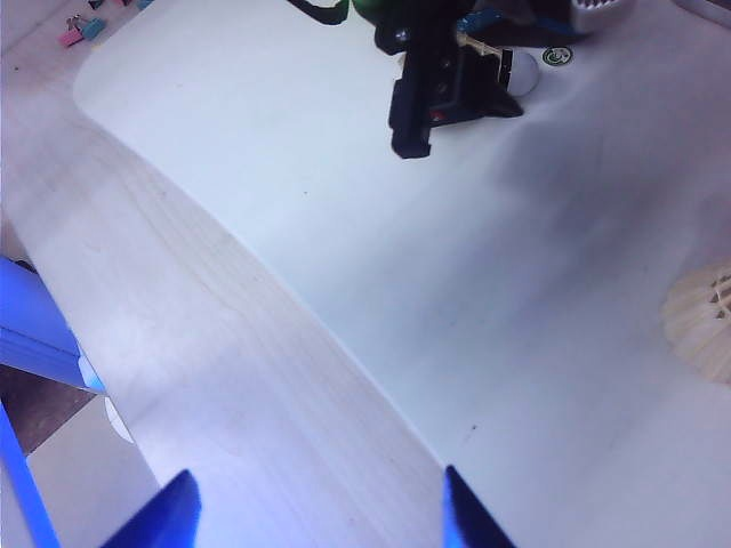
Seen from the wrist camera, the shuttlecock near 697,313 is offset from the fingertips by 160 millimeters to the right.
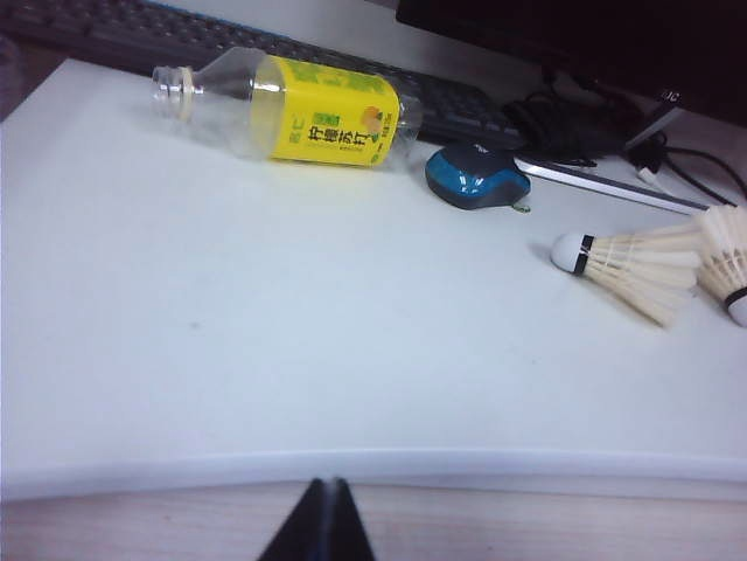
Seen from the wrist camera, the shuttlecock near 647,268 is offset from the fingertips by 172 millimeters to the right.
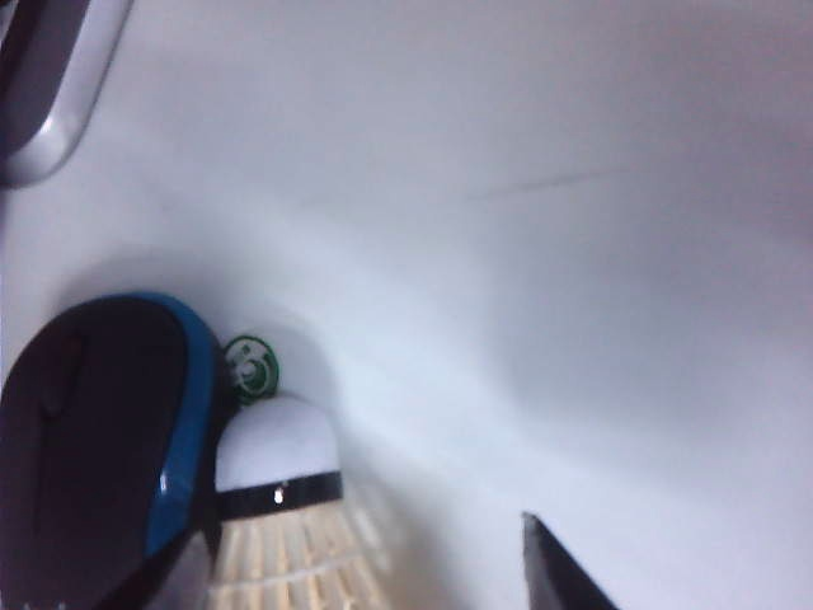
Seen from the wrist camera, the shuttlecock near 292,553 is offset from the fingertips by 14 millimeters to the left.
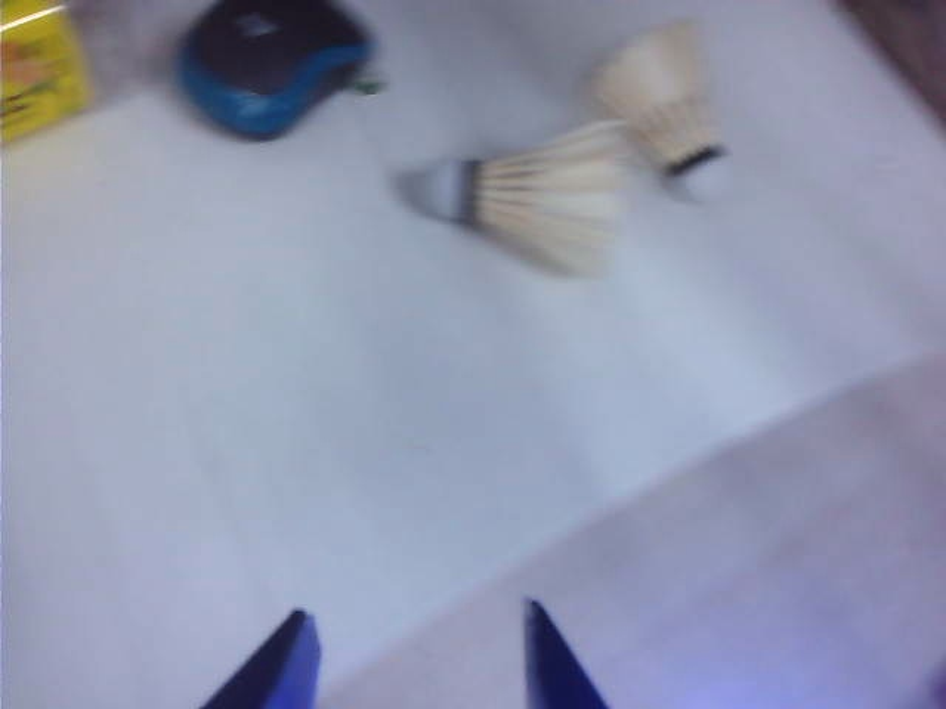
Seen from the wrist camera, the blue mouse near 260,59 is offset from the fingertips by 84 millimeters to the left.
